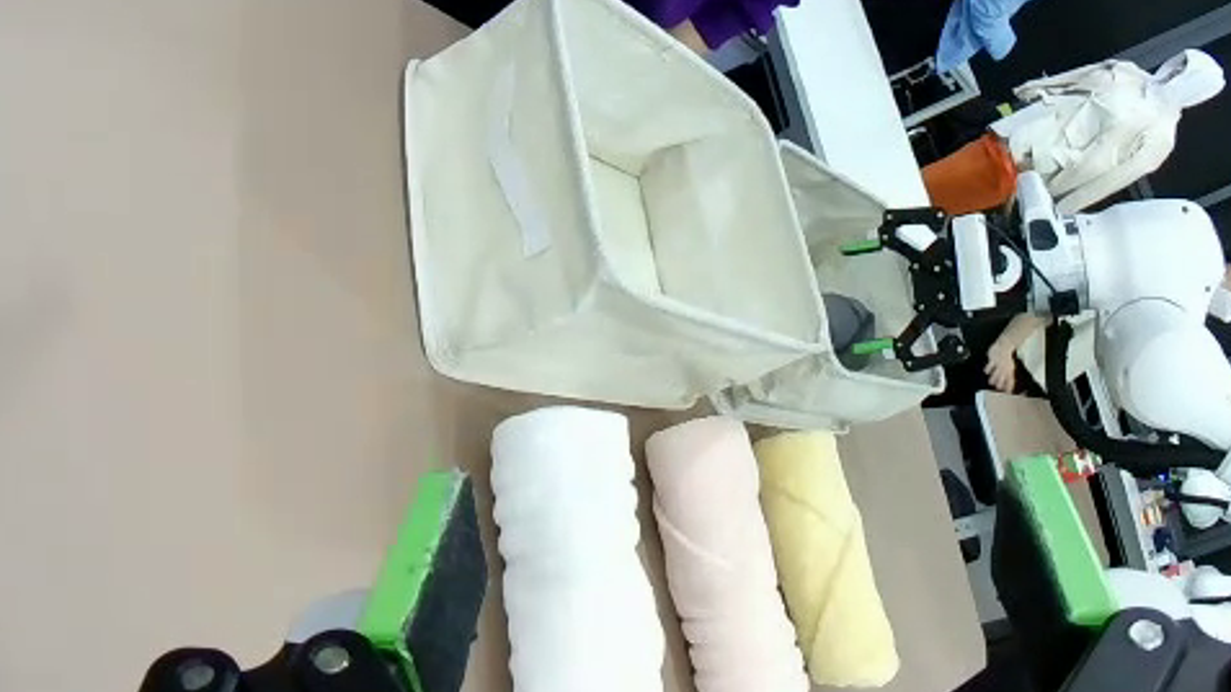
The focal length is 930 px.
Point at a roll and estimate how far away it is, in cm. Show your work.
Pixel: (713, 530)
Edge pixels: (669, 588), (772, 563)
Size in pixels = sqrt((772 - 669)^2 + (588 - 563)^2) = 106 px
True size: about 7.2 cm
Distance = focal length * true size / size in pixels = 930 * 7.2 / 106 = 63.2 cm
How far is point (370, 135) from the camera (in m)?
0.540
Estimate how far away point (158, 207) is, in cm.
38.8
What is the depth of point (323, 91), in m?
0.518
